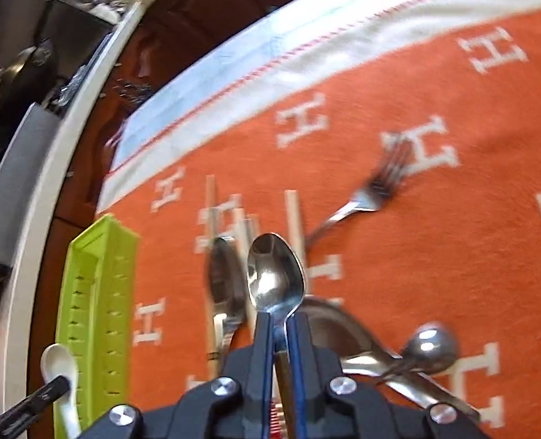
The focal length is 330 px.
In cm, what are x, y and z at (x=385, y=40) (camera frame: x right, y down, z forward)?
(10.1, -16.2, 24.8)

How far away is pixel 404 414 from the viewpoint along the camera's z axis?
0.217 ft

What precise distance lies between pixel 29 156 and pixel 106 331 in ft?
1.485

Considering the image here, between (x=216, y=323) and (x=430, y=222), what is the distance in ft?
0.536

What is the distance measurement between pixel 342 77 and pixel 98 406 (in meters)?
0.369

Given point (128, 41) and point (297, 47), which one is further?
point (128, 41)

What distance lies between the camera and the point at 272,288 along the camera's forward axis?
138 millimetres

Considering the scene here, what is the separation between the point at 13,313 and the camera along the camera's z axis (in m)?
0.356

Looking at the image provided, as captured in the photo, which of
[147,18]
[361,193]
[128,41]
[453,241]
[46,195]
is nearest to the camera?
[453,241]

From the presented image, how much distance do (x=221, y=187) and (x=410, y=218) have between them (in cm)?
17.5

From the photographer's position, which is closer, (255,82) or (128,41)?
(255,82)

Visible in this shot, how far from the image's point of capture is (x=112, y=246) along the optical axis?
31.8 centimetres

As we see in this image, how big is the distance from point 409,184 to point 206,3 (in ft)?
3.390

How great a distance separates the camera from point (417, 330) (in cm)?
15.2

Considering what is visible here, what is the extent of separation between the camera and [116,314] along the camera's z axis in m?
0.296

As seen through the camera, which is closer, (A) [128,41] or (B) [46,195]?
(B) [46,195]

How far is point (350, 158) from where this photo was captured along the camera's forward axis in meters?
0.222

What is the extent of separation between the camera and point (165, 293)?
287 millimetres

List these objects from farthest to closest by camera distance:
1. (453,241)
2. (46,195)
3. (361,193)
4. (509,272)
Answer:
(46,195), (361,193), (453,241), (509,272)

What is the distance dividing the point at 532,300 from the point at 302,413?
0.133 m

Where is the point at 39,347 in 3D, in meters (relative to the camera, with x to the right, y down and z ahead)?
(-0.365, 0.193, 0.386)

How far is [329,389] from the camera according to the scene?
75 mm

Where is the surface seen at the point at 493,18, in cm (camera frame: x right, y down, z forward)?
(18.6, -17.5, 18.8)
